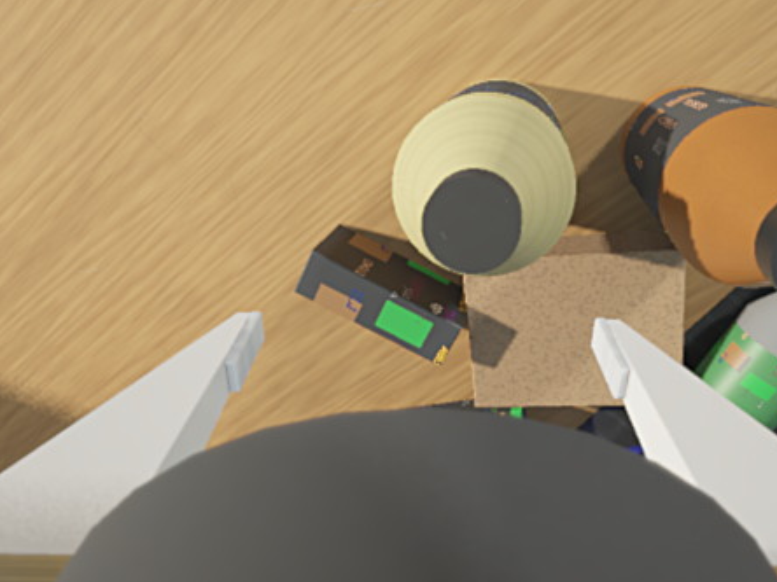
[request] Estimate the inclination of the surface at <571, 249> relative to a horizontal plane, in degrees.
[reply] 88
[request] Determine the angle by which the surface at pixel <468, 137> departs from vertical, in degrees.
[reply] 33
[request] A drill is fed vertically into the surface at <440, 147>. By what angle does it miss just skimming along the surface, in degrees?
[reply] 33
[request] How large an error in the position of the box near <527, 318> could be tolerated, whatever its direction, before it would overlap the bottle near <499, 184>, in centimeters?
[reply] 1.7
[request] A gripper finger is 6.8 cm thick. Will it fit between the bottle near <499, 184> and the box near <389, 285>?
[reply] No.
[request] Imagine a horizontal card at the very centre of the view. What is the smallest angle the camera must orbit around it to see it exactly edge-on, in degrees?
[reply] 65
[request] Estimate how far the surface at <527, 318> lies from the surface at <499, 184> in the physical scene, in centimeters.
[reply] 15.4
